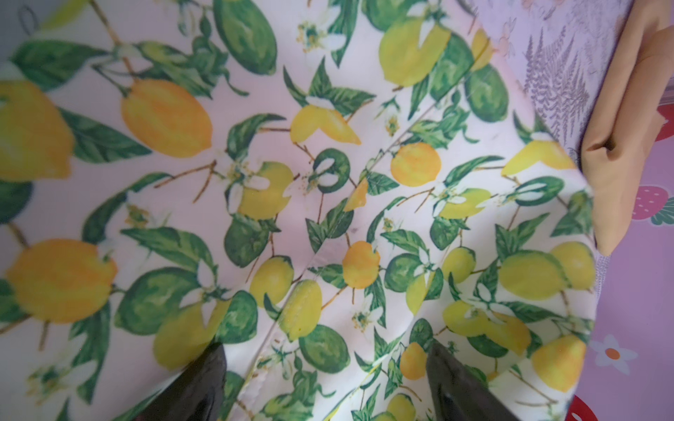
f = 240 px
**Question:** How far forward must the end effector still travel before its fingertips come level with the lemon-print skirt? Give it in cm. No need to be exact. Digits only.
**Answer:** 3

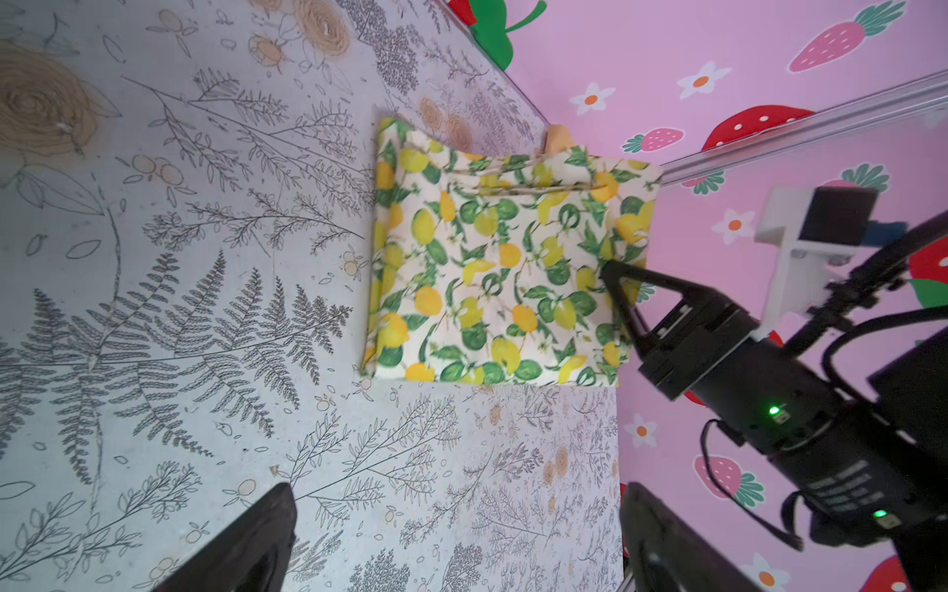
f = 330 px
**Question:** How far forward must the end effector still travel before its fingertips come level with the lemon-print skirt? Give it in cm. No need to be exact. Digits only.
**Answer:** 22

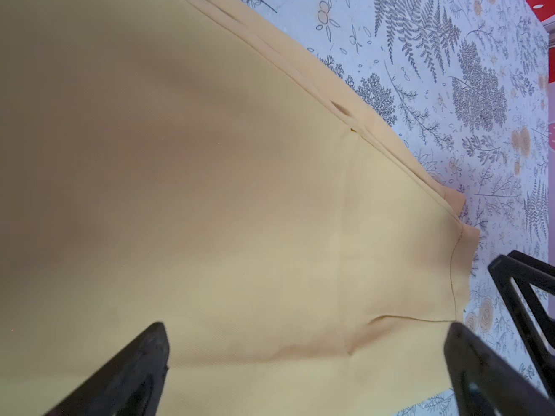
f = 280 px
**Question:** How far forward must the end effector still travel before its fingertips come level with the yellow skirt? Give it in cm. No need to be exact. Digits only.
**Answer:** 6

